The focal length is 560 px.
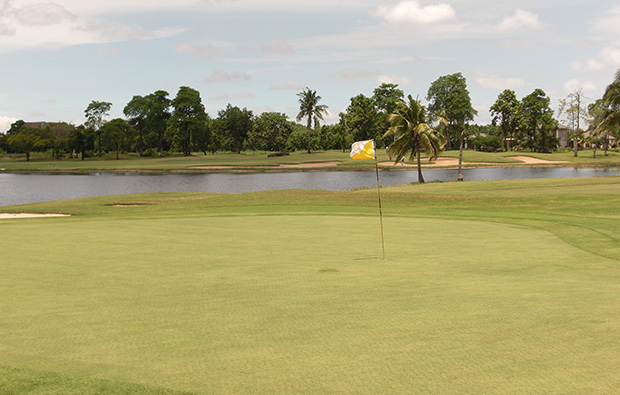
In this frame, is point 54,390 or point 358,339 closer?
point 54,390

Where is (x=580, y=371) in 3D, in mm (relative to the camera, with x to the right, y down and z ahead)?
(2690, 1731, 5594)

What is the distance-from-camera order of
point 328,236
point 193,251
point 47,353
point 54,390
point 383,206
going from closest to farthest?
point 54,390, point 47,353, point 193,251, point 328,236, point 383,206

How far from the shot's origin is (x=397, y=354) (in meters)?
6.09

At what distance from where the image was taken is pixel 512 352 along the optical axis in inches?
241

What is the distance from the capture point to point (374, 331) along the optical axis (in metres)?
6.91

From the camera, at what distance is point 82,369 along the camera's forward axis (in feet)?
18.9

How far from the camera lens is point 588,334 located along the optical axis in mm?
6707

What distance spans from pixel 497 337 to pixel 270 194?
31383mm

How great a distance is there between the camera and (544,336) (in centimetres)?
666

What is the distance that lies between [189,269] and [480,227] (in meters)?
11.2

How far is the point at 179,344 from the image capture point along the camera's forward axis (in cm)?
643

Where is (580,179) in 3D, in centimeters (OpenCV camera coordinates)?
(2327, -155, 4838)

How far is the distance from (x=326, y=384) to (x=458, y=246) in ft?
31.9

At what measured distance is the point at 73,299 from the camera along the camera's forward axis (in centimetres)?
859

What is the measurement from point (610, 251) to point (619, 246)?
1.06m

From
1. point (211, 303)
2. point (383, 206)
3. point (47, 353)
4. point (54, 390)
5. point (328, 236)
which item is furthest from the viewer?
point (383, 206)

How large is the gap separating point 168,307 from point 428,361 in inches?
156

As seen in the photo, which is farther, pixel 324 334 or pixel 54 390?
pixel 324 334

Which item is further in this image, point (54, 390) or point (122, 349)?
point (122, 349)

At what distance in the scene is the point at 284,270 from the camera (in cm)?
1085

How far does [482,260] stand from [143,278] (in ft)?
23.5

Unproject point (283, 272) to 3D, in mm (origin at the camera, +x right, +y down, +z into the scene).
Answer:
(-502, 1420, 10648)
